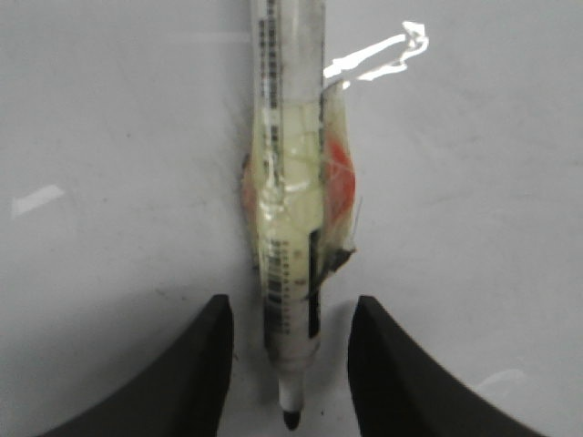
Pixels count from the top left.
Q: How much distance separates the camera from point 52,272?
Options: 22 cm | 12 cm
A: 12 cm
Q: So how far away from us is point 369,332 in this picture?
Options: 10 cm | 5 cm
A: 10 cm
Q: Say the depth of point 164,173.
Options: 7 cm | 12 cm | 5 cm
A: 12 cm
